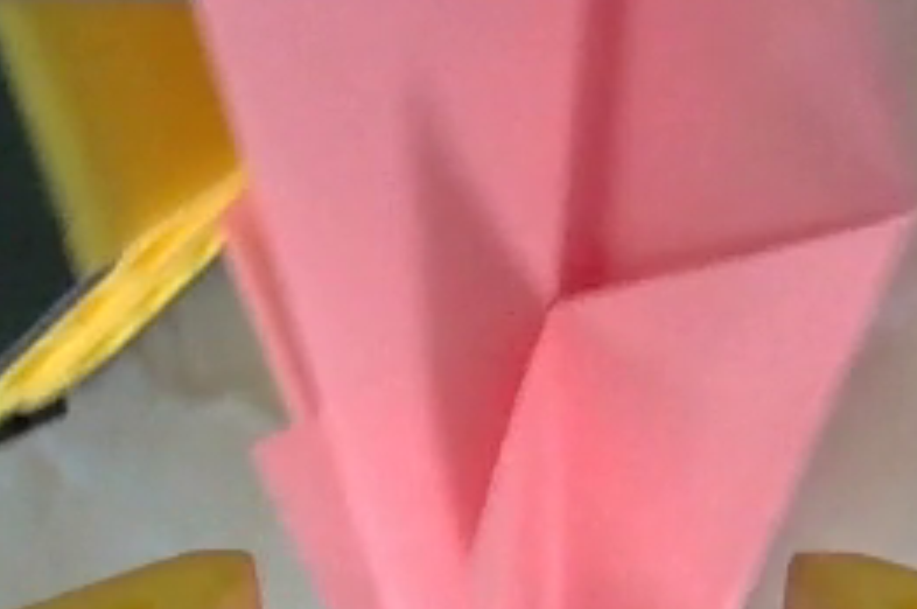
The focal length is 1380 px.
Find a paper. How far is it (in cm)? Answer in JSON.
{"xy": [565, 236], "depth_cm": 15.6}
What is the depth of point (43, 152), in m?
0.157
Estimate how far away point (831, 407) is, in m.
0.162
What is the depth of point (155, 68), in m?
0.165
